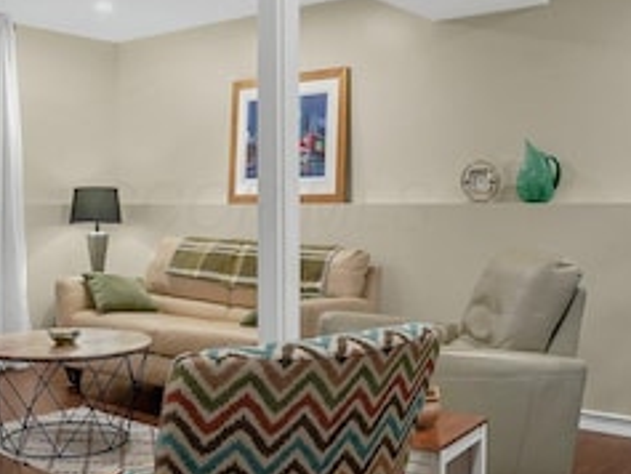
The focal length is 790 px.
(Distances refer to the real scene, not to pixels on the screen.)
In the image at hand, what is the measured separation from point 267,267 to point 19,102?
371cm

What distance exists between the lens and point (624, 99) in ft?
14.1

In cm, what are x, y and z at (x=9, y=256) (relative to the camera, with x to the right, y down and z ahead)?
(-220, 14, 555)

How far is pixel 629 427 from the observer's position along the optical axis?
13.9 ft

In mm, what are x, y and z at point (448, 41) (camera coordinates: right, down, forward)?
(808, -1211, 4897)

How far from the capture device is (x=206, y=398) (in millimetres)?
1447

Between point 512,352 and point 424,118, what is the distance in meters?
2.23

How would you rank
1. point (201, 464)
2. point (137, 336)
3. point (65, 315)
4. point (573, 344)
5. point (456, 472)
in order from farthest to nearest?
point (65, 315), point (137, 336), point (573, 344), point (456, 472), point (201, 464)

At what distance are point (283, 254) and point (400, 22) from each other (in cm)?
275

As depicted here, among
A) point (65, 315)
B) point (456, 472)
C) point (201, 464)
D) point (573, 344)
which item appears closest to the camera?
point (201, 464)

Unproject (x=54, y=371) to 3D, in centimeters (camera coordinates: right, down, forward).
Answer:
(-183, 93, 546)

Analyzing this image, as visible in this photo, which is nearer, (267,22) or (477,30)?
(267,22)

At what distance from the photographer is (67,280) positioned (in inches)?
205

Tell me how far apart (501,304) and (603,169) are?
1.39m

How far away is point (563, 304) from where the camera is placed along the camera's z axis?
3200mm

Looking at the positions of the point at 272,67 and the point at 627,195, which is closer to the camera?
the point at 272,67

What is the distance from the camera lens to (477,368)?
2.97m

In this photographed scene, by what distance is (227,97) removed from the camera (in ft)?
19.3

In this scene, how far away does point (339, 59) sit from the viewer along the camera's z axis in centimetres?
534

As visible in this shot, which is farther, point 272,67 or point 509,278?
point 509,278

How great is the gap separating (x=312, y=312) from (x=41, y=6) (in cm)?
287

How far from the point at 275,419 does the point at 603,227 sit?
10.5ft

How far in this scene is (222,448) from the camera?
1495mm
